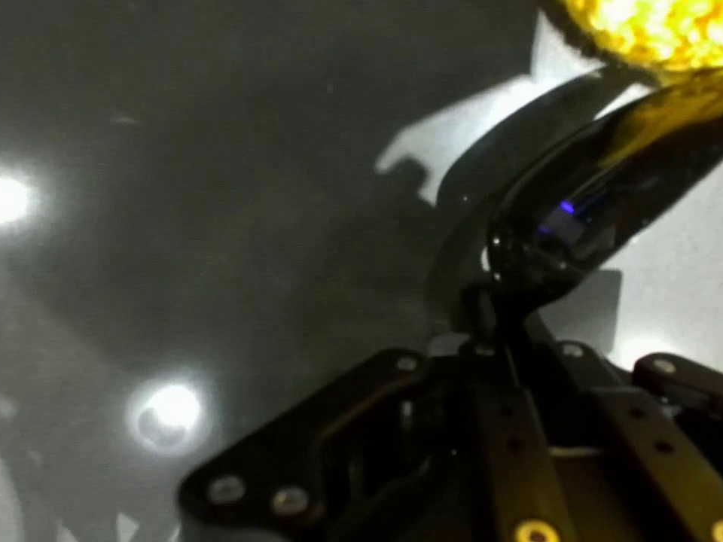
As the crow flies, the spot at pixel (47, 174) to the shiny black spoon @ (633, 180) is 15.9 centimeters.
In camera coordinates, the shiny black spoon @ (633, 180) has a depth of 11.1 centimeters.
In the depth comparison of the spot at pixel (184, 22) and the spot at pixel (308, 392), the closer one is the spot at pixel (184, 22).
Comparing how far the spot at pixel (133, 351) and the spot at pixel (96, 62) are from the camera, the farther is the spot at pixel (133, 351).
